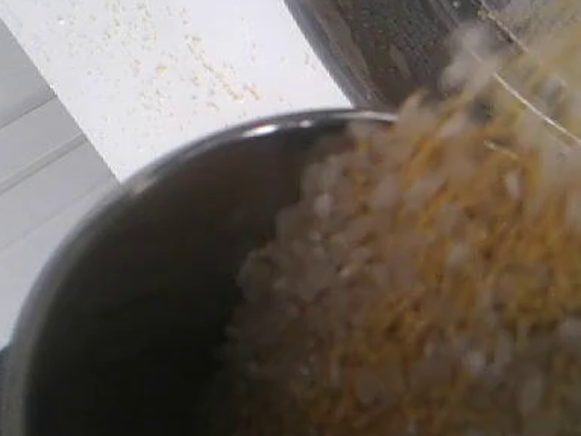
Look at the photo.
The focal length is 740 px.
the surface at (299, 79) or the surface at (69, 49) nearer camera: The surface at (299, 79).
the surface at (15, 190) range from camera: 92cm.
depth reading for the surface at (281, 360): 9cm.
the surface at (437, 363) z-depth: 9cm.
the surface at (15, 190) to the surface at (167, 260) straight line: 88cm.
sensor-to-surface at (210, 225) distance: 10cm.
